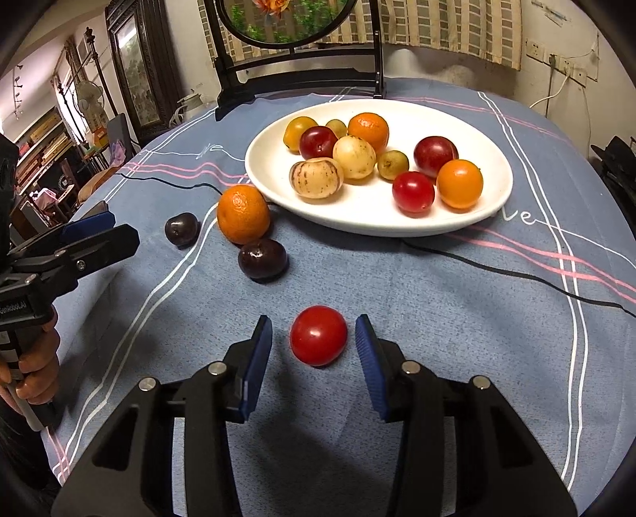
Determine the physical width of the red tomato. About 1.1 in
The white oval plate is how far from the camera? About 5.0 in
